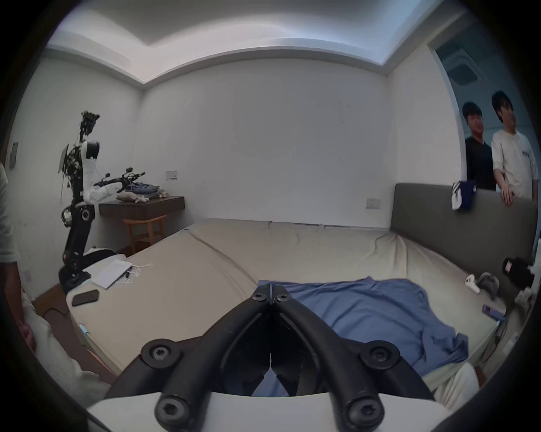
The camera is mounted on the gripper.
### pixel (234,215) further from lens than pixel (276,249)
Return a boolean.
true

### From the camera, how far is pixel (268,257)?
about 0.824 metres

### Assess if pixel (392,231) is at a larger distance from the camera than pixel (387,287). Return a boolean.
true

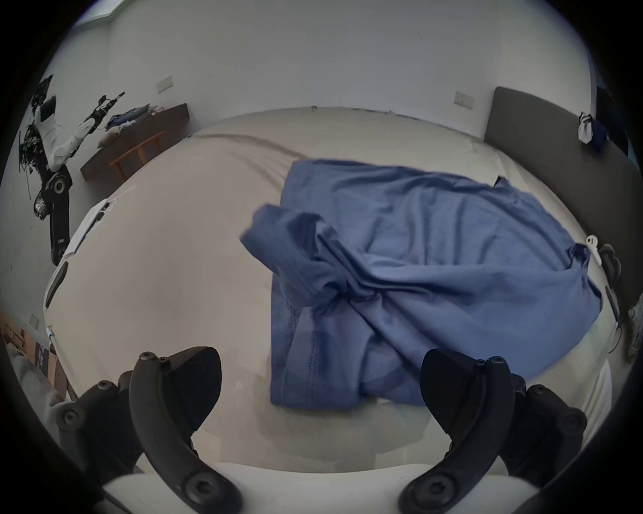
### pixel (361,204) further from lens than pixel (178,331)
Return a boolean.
true

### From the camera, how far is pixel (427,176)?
about 0.254 metres

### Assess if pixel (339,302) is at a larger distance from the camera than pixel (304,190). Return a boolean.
false

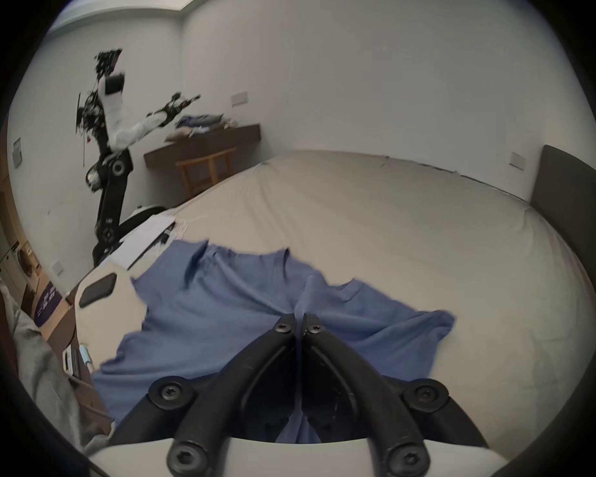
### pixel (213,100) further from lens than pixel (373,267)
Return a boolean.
true

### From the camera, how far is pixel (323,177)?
about 0.714 metres

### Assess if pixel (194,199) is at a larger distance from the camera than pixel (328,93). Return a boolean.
false

